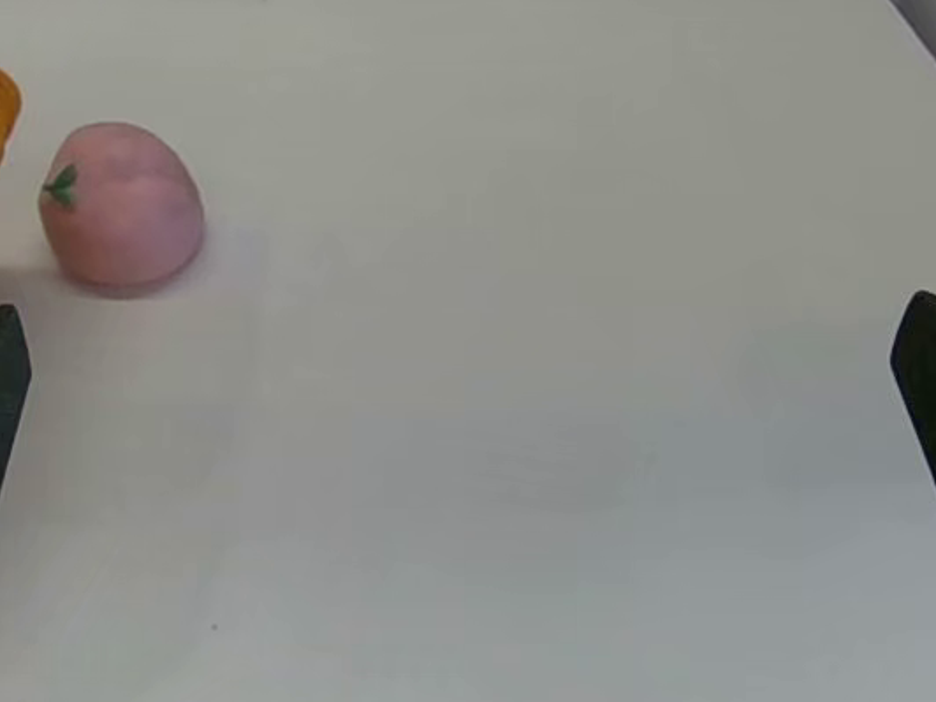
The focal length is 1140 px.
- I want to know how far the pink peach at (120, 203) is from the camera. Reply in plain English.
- From the viewpoint of this photo, the pink peach at (120, 203) is 40.4 cm away.
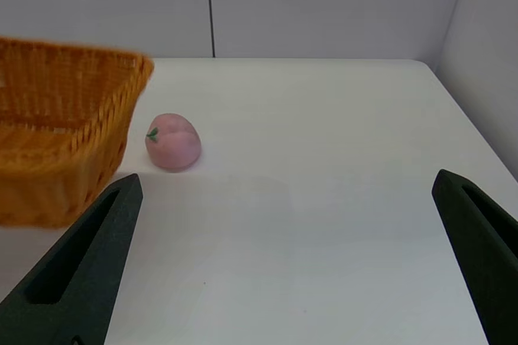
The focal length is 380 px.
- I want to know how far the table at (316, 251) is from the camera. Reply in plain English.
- From the viewpoint of this photo, the table at (316, 251) is 33.1 cm away.
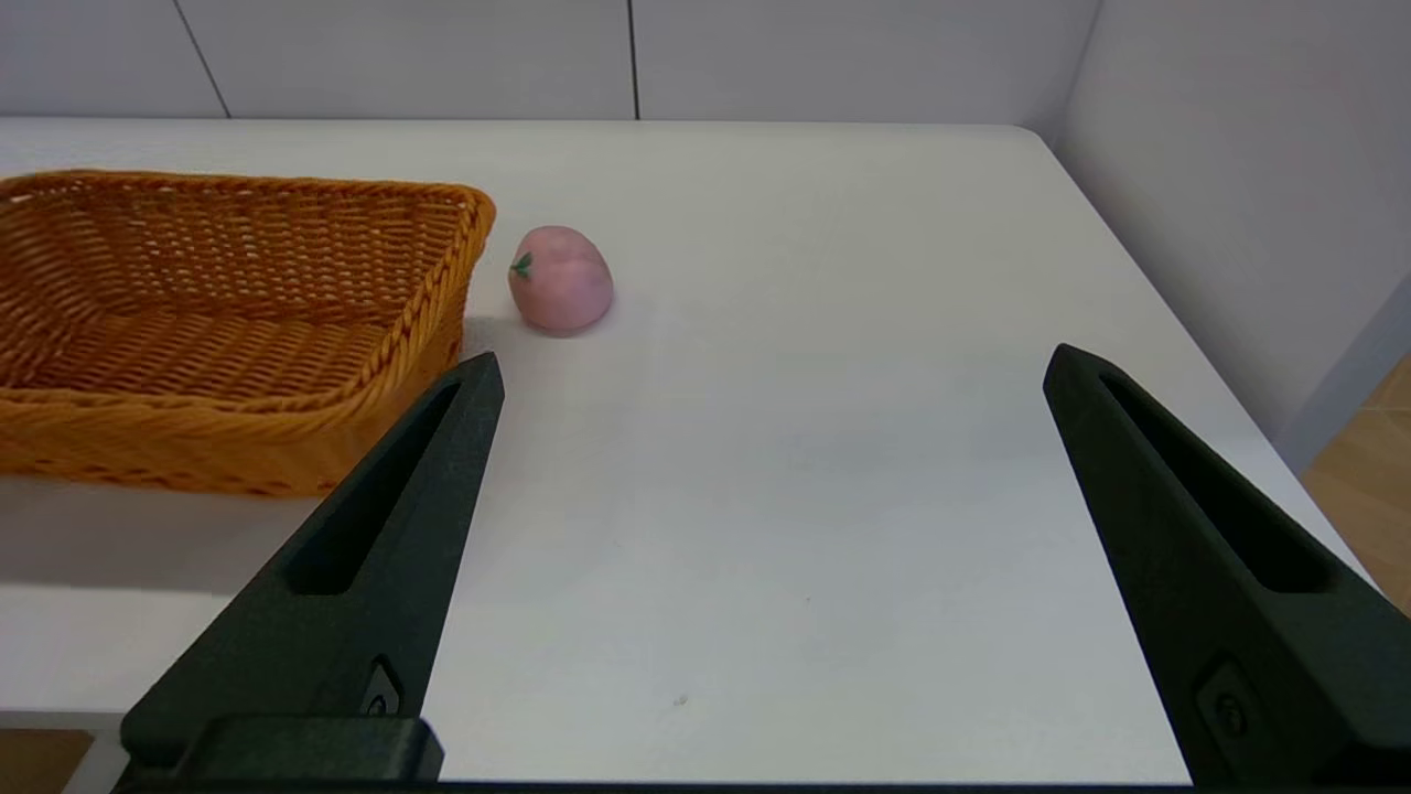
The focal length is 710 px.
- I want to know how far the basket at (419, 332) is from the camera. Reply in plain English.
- From the viewpoint of this photo, the basket at (419, 332) is 31.5 cm away.
